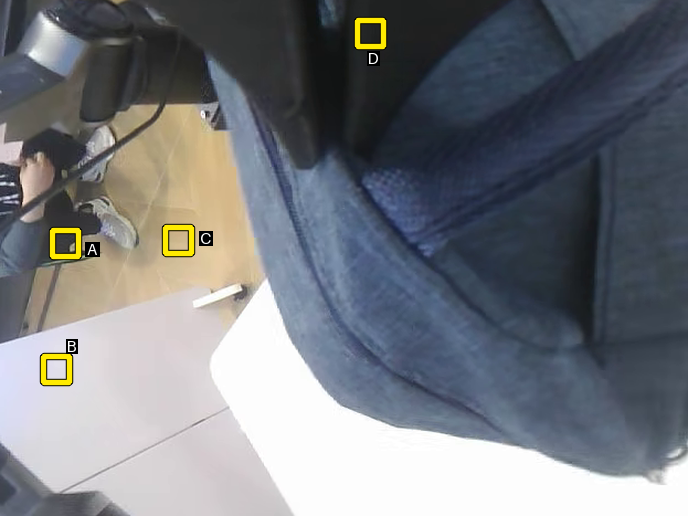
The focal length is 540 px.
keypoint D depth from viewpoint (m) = 0.07
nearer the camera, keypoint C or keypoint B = keypoint B
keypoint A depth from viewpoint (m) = 2.42
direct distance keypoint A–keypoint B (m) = 1.04
